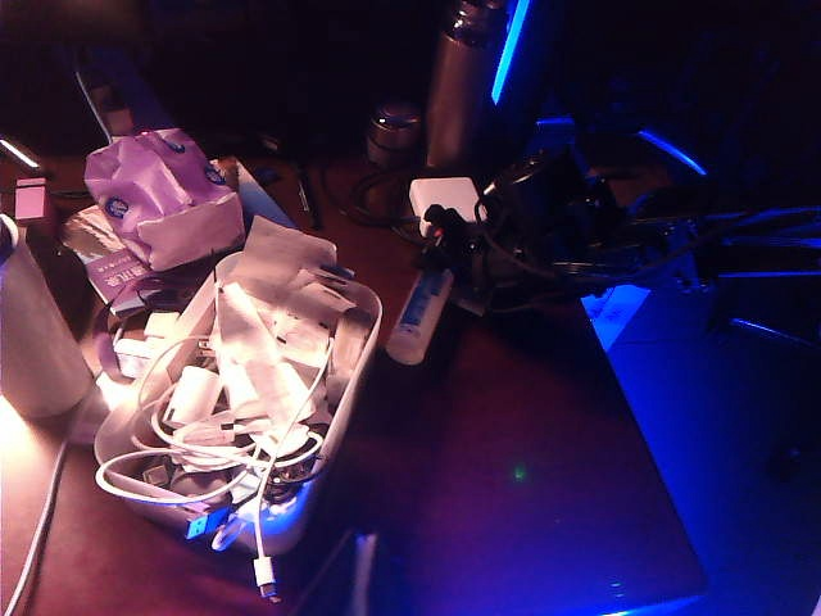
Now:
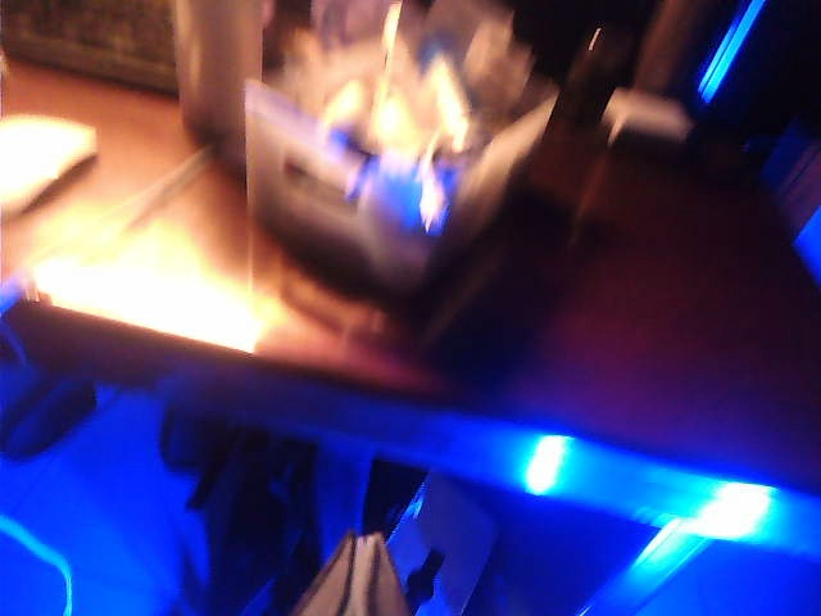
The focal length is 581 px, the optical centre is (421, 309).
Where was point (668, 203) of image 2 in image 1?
[476, 317]
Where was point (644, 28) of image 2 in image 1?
[422, 109]
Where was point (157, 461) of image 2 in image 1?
hidden
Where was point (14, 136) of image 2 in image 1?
out of view
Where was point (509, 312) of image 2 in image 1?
[374, 530]
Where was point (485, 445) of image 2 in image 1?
out of view
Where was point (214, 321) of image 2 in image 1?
out of view
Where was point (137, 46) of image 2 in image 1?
out of view
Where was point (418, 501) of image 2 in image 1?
hidden
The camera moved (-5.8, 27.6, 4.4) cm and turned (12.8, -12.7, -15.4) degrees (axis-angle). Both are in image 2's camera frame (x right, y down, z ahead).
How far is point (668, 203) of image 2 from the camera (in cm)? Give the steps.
In image 1: (476, 317)
Lens distortion: small
With the camera's turn undone = (476, 317) rotated by (-12.8, 12.7, 15.4) degrees = (591, 486)
Parallax in y = 486 - 203 = 283 px
Pixels from centre = 486 - 309 = 177 px
Depth = (focal length * move down - pixels from centre * move ahead) / parallax = (581 * 27.6 - 177 * 4.4) / 283 = (16035.6 - 778.8) / 283 = 15256.8 / 283 = 53.9 cm
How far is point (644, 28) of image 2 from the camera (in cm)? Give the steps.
In image 1: (422, 109)
Lens distortion: small
With the camera's turn undone = (422, 109) rotated by (-12.8, 12.7, 15.4) degrees = (584, 265)
Parallax in y = 265 - 28 = 237 px
Pixels from centre = 265 - 309 = -44 px
Depth = (focal length * move down - pixels from centre * move ahead) / parallax = (581 * 27.6 - (-44) * 4.4) / 237 = (16035.6 - (-193.6)) / 237 = 16229.2 / 237 = 68.5 cm
